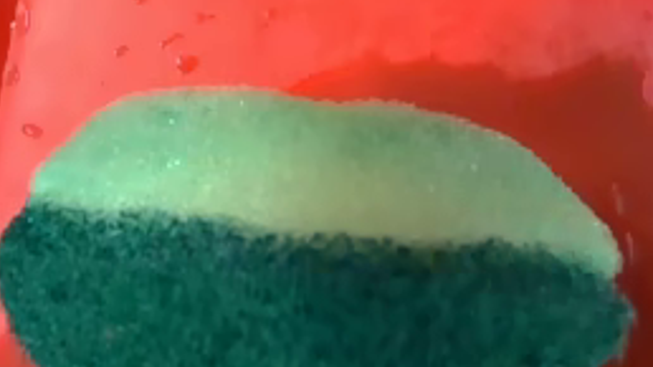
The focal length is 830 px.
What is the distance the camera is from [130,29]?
20.0 centimetres

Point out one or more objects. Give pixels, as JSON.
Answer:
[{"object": "sponge", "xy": [310, 315]}]

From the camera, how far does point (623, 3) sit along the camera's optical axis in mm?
215

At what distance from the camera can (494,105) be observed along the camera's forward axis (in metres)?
0.22

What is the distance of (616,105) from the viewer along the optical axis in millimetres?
221

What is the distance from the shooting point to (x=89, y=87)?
0.20m

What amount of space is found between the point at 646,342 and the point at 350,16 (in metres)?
0.13

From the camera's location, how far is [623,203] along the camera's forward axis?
0.23 metres

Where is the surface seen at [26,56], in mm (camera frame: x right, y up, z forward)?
(-73, 31, 198)

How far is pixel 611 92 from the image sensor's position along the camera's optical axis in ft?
0.72

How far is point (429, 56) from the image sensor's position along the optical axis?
0.695ft

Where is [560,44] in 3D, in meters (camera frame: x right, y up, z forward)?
(0.061, 0.037, 0.215)
